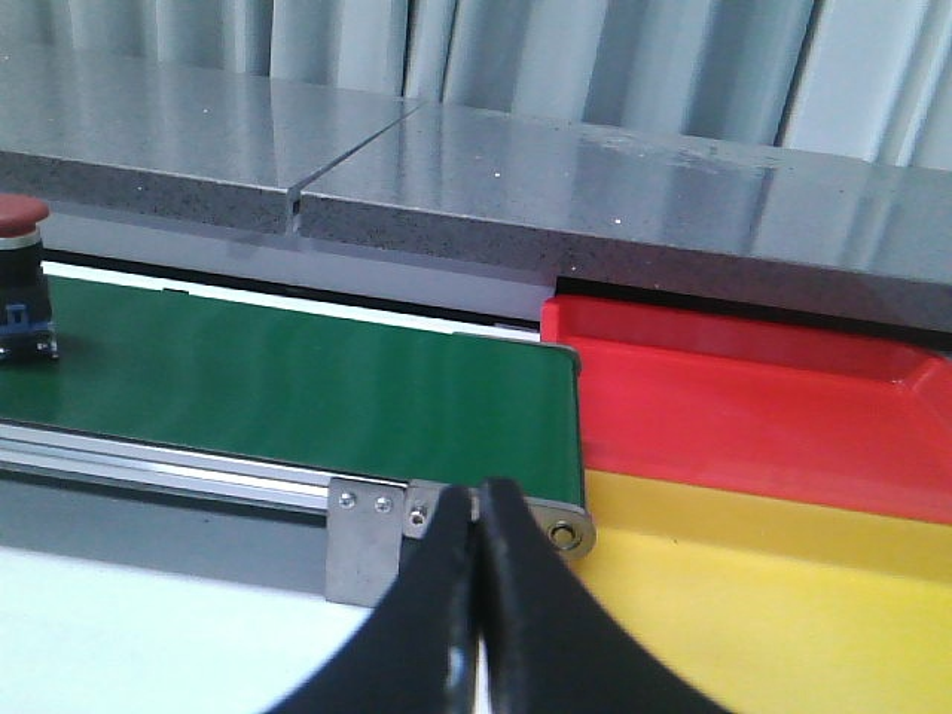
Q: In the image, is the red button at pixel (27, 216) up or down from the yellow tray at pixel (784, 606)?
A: Up
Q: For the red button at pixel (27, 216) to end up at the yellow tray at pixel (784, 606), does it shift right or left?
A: Right
